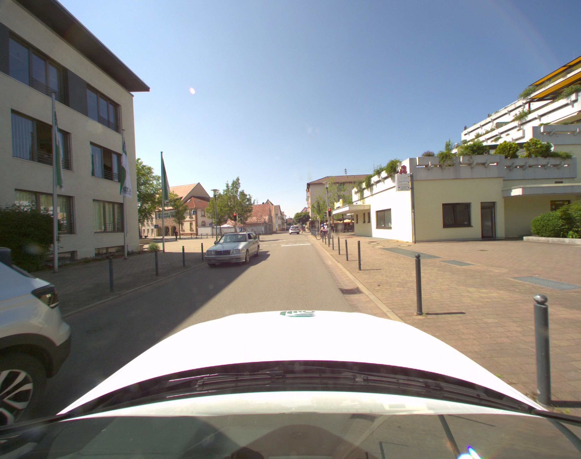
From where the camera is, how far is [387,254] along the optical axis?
9916 millimetres

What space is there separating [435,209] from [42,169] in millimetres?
20843

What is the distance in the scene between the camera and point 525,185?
12668mm

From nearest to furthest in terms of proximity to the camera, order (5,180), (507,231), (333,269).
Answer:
(333,269) < (5,180) < (507,231)

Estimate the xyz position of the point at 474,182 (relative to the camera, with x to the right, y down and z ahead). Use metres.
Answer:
(11.40, -2.85, 13.79)

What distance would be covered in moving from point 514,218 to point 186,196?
6584cm

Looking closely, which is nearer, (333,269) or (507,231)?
(333,269)

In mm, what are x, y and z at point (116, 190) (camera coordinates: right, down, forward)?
(-11421, -2368, 13931)

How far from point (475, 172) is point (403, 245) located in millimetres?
7086

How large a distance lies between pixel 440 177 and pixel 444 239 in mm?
3866

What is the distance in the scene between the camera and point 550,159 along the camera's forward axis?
48.1 feet

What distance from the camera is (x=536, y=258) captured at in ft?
23.4

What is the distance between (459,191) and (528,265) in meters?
9.05

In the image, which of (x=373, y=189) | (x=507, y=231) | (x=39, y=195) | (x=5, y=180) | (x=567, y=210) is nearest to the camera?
(x=5, y=180)

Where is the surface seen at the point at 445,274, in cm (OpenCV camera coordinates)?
(407, 124, 587)

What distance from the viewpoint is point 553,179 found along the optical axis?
1495cm

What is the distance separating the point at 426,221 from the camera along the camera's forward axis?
13756mm

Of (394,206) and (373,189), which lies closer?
(394,206)

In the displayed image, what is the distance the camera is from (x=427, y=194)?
13.8 meters

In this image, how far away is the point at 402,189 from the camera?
43.5 ft

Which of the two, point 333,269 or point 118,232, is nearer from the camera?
point 333,269

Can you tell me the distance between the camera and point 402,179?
13.2m

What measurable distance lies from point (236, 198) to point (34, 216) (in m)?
18.8
